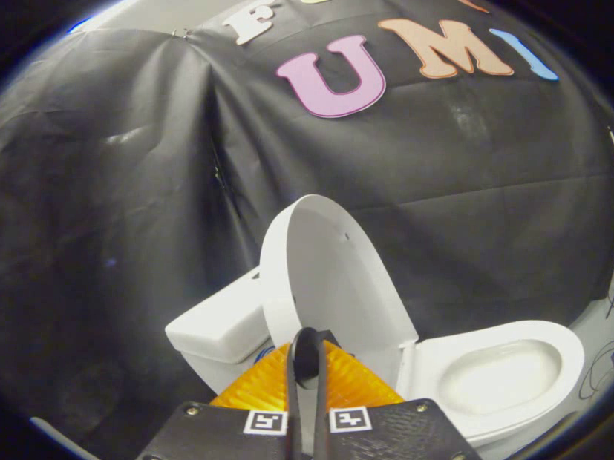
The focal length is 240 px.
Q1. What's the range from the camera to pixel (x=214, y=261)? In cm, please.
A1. 56.3 centimeters

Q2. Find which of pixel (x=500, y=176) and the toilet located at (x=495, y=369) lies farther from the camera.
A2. Pixel (x=500, y=176)

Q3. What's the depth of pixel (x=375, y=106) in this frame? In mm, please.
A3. 597 millimeters

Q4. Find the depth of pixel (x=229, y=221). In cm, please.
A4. 63.9 centimeters

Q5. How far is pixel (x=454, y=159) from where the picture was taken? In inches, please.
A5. 21.7 inches

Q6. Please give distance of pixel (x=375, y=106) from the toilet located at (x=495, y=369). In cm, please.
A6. 81.0 centimeters

